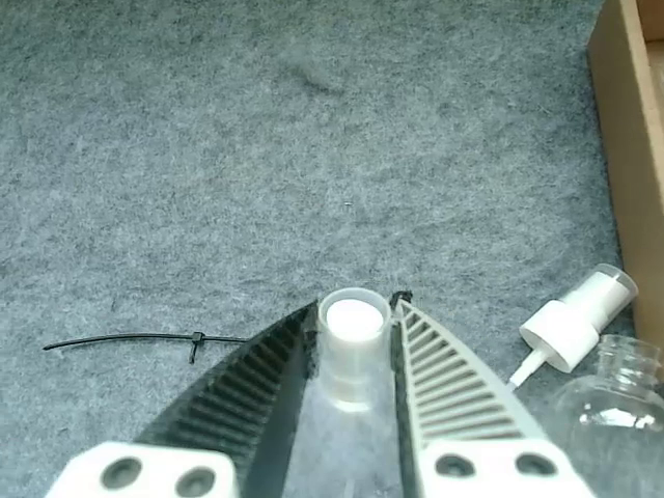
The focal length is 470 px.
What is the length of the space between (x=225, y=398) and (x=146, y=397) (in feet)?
0.445

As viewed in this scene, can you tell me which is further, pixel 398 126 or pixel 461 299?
pixel 398 126

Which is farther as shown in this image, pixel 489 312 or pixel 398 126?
pixel 398 126

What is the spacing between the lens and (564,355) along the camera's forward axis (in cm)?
16.9

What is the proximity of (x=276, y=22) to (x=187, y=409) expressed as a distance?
21.7 centimetres

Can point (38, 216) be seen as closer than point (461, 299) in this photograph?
No

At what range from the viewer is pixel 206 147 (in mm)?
236

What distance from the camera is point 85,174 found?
0.244m

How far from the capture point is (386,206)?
21.3 cm

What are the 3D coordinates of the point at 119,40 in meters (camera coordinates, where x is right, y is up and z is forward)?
(-0.118, 0.115, 0.261)

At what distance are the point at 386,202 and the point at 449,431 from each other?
13.9cm

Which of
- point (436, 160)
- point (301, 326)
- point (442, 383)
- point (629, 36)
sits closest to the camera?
point (442, 383)

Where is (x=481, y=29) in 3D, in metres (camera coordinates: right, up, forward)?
(0.072, 0.106, 0.227)

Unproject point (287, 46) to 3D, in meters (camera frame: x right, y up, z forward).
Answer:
(-0.023, 0.105, 0.243)

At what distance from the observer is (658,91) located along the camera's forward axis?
0.669 feet

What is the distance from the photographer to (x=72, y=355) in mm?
221

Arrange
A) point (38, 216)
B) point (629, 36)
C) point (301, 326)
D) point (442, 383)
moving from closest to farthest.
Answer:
point (442, 383) → point (301, 326) → point (629, 36) → point (38, 216)

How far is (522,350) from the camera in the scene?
19.0 centimetres

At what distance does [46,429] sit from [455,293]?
0.195 m

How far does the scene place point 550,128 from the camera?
21.0cm

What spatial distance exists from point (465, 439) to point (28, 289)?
0.758ft

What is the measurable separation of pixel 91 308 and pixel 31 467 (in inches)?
2.95

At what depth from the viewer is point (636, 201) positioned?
0.177 metres
